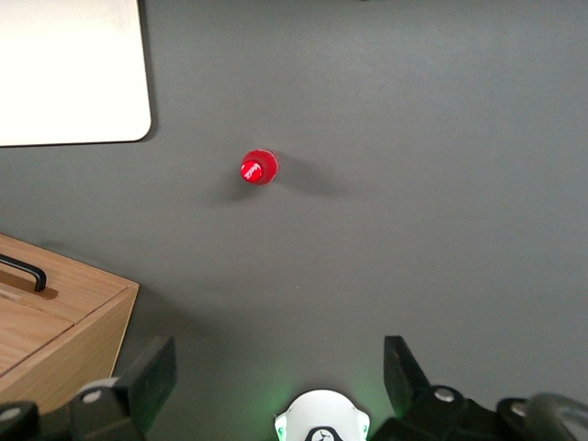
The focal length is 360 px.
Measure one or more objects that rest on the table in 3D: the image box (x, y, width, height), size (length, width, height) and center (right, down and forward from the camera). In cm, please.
- red bottle: [241, 150, 37, 35]; [4.4, 4.1, 16.0]; [-4.6, -8.1, 52.6] cm

